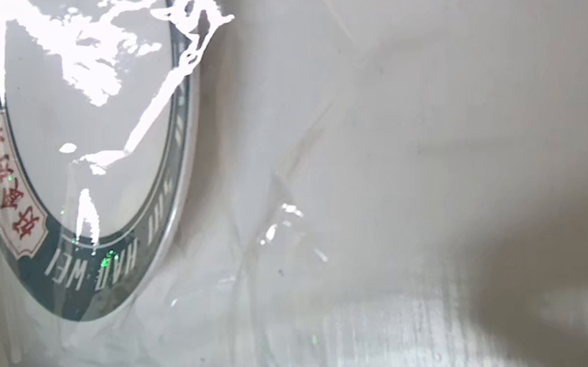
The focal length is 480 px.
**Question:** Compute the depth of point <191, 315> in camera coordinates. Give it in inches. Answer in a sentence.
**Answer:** In this image, the depth of point <191, 315> is roughly 6.8 in.

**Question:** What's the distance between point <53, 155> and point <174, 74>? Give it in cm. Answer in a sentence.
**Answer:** Point <53, 155> and point <174, 74> sit about 9.2 cm from each other.

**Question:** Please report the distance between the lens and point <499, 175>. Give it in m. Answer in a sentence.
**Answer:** Point <499, 175> is at a depth of 0.099 m.

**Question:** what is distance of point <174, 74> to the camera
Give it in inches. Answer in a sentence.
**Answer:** Seen from the camera, point <174, 74> lies at a depth of 6.2 in.

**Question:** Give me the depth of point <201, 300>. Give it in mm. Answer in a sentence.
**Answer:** The distance between the lens and point <201, 300> is 167 mm.

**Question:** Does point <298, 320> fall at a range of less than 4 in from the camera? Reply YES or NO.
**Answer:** NO

